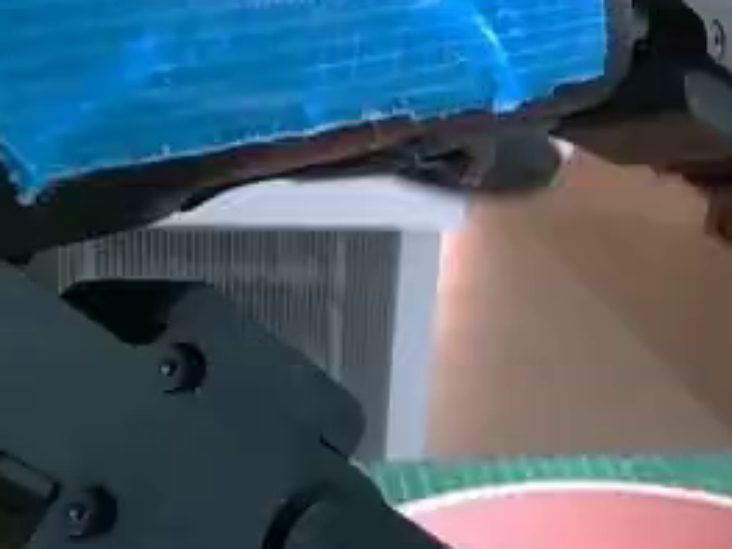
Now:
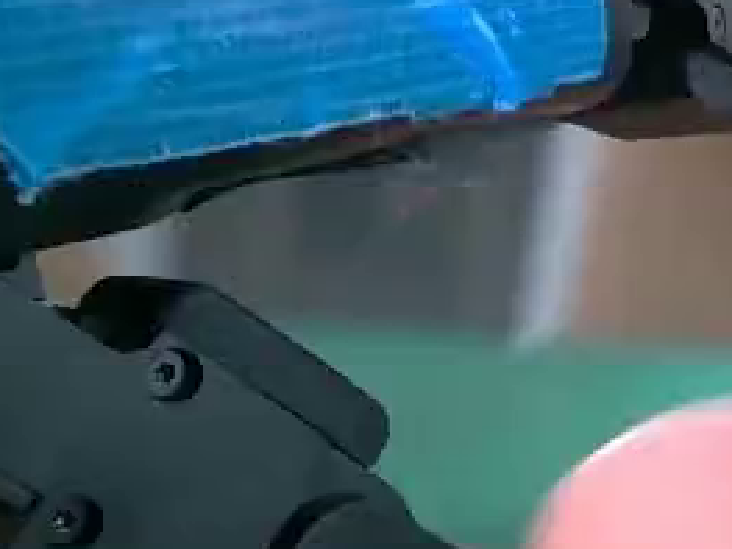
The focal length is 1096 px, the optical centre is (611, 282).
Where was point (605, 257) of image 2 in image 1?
[470, 380]
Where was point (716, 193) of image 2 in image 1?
[585, 308]
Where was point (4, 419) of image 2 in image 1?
on the gripper
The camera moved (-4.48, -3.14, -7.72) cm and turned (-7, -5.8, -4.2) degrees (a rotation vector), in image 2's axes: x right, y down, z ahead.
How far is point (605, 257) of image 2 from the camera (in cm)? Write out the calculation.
Match in image 1: (470, 380)
Lens distortion: small
Without the rotation = (470, 380) rotated by (7, 5.8, 4.2) degrees = (580, 239)
Parallax in x = 580 - 605 = -25 px
Pixels from centre = 580 - 611 = -31 px
Depth = (focal length · move right - pixels from centre · move ahead) / parallax = (1096 · (-4.48) - (-31) · (-7.72)) / (-25) = (-4910.08 - 239.32) / (-25) = -5149.4 / (-25) = 206.0 cm
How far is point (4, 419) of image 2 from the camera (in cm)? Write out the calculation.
Match in image 1: it moves with the camera, so can't triangulate
Estimated depth ≈ 7.3 cm
